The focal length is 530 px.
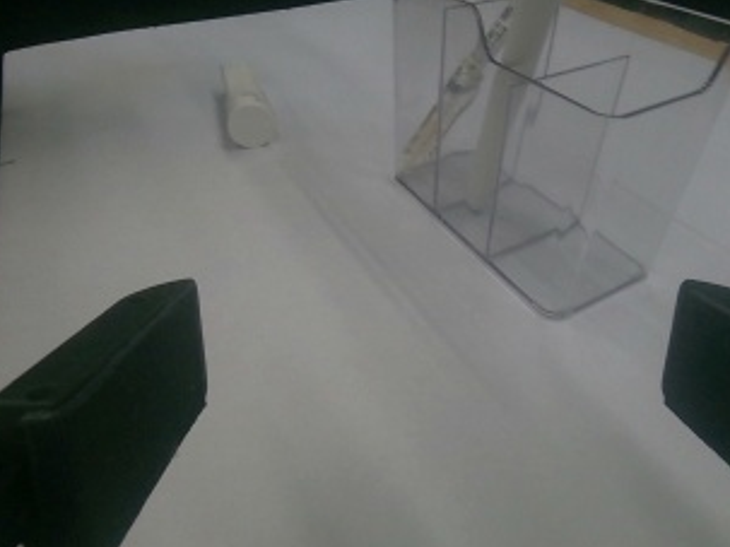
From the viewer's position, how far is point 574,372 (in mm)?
189

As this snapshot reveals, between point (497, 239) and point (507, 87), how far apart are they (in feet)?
0.208

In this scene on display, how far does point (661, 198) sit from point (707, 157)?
14.6cm

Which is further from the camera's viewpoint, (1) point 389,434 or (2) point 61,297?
(2) point 61,297

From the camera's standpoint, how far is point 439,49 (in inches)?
8.12

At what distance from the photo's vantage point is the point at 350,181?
0.287 m

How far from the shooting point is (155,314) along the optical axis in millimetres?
80

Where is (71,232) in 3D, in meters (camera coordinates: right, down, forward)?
(-0.143, -0.020, 0.257)

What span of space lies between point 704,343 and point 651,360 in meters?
0.134

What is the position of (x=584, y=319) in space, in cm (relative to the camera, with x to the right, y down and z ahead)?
(8.8, 1.8, 20.9)

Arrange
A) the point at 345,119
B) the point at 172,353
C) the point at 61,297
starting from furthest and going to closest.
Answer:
1. the point at 345,119
2. the point at 61,297
3. the point at 172,353

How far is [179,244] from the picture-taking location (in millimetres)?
249

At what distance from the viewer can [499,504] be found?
155 mm

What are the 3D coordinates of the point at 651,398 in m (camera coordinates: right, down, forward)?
(0.100, 0.044, 0.180)

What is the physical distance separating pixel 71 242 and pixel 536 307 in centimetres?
21.6

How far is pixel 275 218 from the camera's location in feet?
0.863

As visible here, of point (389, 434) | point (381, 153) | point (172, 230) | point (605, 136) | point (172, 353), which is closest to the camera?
point (172, 353)

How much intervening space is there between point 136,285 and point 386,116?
0.636ft

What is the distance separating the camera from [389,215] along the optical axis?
0.861 ft

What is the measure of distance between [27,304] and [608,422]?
231mm

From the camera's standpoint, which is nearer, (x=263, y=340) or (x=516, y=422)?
(x=516, y=422)

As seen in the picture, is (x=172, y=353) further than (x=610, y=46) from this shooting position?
No

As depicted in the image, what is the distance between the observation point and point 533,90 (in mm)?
168
